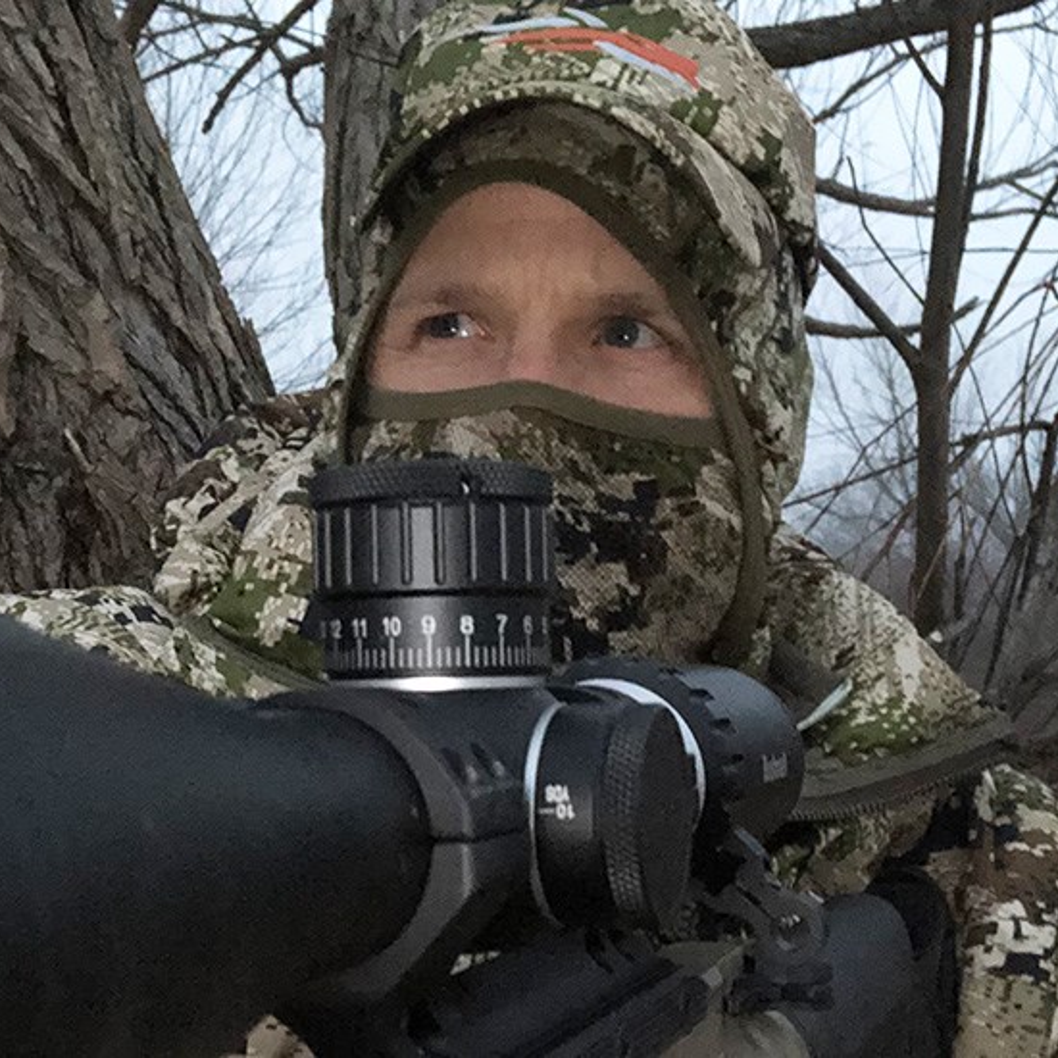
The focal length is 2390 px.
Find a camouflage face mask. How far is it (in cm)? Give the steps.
Position in the image: (601, 506)
Edges: (370, 391), (731, 595)
Size in the image = sqrt((731 - 370)^2 + (595 - 391)^2) = 415 px
Real size: about 17.4 cm
Depth = focal length * real size / size in the image = 2390 * 17.4 / 415 = 100.2 cm
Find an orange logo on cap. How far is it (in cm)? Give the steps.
Position in the image: (595, 43)
Edges: (485, 27), (697, 66)
Size in the image = sqrt((697 - 485)^2 + (66 - 27)^2) = 216 px
Real size: about 9.3 cm
Depth = focal length * real size / size in the image = 2390 * 9.3 / 216 = 102.9 cm
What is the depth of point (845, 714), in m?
1.02
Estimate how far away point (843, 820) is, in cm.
100.5
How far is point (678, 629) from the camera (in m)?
1.02
